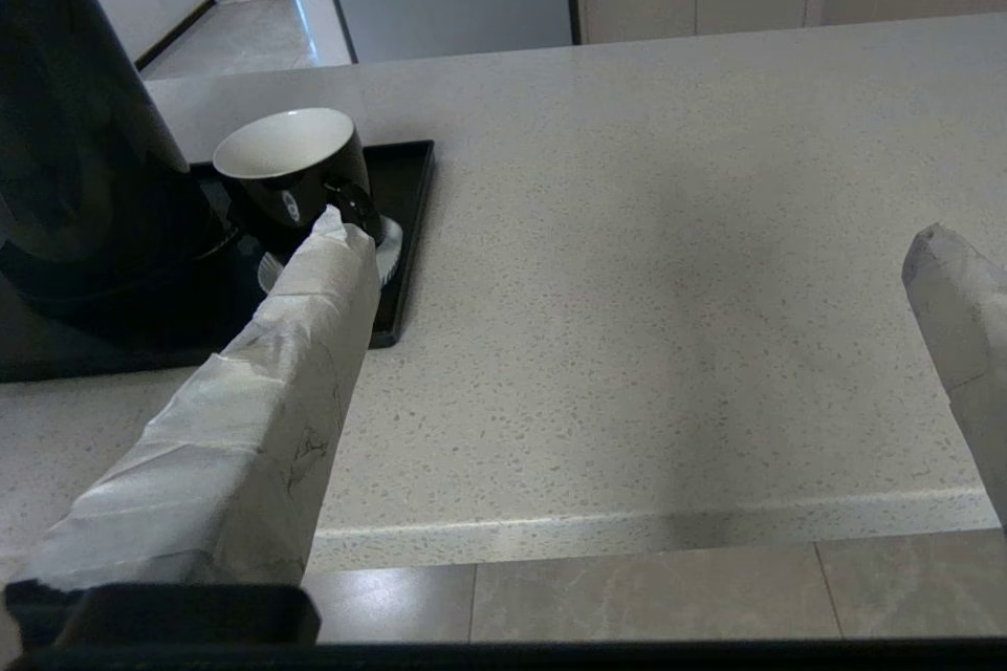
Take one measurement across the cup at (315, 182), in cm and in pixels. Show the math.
True size ≈ 8.1 cm
Endpoints: (232, 204), (365, 169)
Size in the image = √((365 - 232)² + (204 - 169)²) = 138 px
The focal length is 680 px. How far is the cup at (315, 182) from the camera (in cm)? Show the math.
Depth = focal length · true size / size in the image = 680 · 8.1 / 138 = 39.9 cm
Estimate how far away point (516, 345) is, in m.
0.416
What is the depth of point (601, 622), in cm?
104.9
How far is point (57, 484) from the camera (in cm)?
36.2
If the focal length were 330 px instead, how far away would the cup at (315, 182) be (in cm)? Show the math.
Depth = focal length · true size / size in the image = 330 · 8.1 / 138 = 19.4 cm
